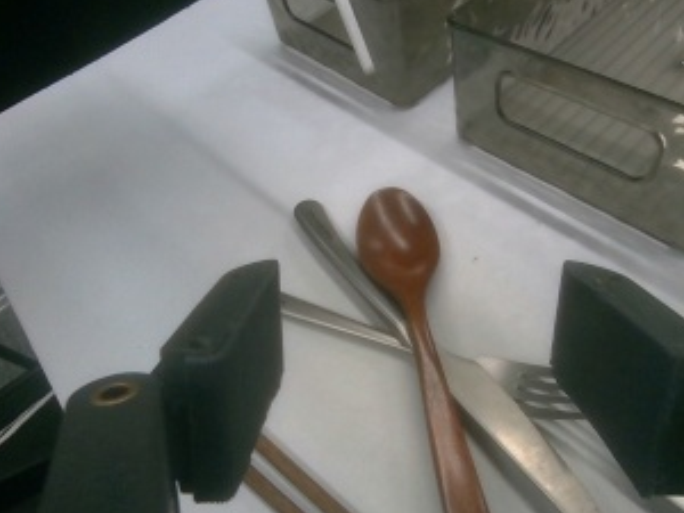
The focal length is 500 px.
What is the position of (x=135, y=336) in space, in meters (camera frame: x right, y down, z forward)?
(-0.110, 0.043, 0.272)

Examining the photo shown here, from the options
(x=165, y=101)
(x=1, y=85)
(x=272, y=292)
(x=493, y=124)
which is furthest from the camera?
(x=1, y=85)

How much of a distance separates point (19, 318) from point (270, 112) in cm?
20.4

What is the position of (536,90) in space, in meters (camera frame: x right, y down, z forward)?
(0.091, -0.078, 0.226)

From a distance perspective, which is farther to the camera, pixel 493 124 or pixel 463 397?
pixel 493 124

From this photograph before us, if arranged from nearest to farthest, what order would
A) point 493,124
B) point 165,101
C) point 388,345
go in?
point 388,345 → point 493,124 → point 165,101

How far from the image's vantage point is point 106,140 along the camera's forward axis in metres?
0.382

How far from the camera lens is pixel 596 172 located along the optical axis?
0.761ft

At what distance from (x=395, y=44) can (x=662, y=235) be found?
7.05 inches

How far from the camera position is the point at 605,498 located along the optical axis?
0.177 meters

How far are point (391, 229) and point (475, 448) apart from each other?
108mm

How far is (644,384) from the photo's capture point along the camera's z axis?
2.83 inches

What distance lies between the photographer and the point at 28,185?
1.216 ft

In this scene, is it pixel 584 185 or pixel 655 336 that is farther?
pixel 584 185

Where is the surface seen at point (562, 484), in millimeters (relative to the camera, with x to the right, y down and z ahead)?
(80, 83, 175)

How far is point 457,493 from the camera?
17.2cm

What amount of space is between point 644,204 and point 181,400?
228 millimetres

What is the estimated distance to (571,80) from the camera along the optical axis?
0.678 feet

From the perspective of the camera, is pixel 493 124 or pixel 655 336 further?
pixel 493 124

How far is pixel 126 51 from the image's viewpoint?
45.3cm

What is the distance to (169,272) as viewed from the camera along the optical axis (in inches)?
11.52

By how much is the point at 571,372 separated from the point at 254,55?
1.247 ft

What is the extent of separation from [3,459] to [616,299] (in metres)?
0.356
